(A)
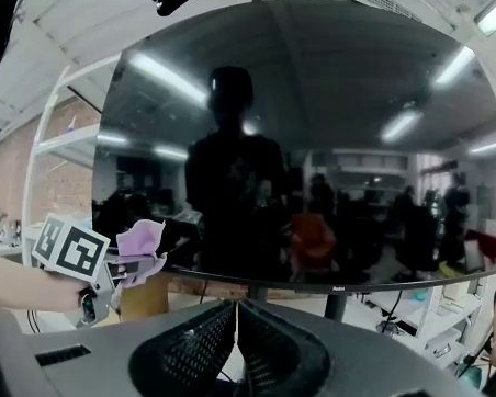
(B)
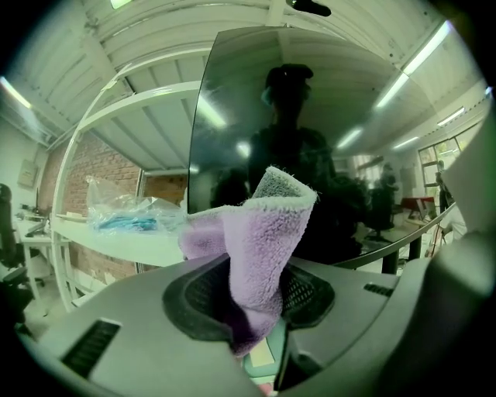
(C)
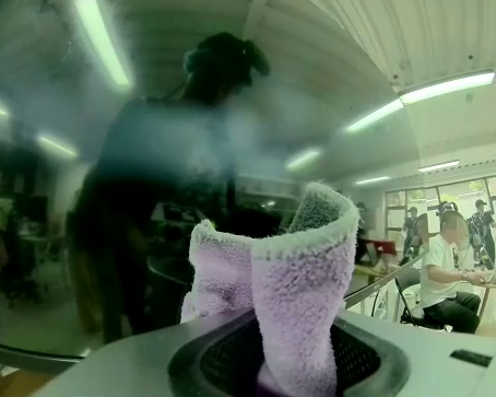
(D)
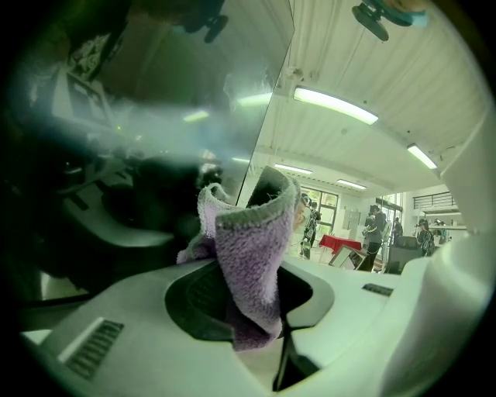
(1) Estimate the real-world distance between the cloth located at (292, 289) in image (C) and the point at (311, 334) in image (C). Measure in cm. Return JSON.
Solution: {"answer_cm": 2.5}
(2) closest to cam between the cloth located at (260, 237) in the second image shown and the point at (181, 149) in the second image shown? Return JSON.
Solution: {"answer": "cloth located at (260, 237) in the second image shown"}
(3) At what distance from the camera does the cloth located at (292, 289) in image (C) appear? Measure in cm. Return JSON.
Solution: {"answer_cm": 4.7}
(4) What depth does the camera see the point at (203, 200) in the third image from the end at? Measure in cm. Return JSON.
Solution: {"answer_cm": 12.0}
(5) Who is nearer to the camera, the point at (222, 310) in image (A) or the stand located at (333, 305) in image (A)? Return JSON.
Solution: {"answer": "point at (222, 310) in image (A)"}
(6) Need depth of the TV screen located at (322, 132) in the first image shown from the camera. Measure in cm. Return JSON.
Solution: {"answer_cm": 26.9}
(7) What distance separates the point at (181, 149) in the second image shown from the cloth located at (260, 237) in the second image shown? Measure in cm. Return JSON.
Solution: {"answer_cm": 69.1}
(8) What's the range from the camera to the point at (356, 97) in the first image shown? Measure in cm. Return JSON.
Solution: {"answer_cm": 26.0}
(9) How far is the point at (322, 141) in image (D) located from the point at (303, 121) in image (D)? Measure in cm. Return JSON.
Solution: {"answer_cm": 80.0}
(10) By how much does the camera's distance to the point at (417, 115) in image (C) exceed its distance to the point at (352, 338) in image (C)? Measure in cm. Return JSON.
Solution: {"answer_cm": 170.1}
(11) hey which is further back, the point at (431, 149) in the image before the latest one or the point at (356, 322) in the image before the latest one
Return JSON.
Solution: {"answer": "point at (431, 149) in the image before the latest one"}
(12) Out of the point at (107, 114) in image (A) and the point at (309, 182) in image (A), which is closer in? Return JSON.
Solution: {"answer": "point at (309, 182) in image (A)"}
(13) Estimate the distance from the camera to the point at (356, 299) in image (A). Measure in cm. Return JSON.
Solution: {"answer_cm": 97.0}
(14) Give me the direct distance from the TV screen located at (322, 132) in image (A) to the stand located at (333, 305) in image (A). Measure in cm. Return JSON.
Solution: {"answer_cm": 40.3}
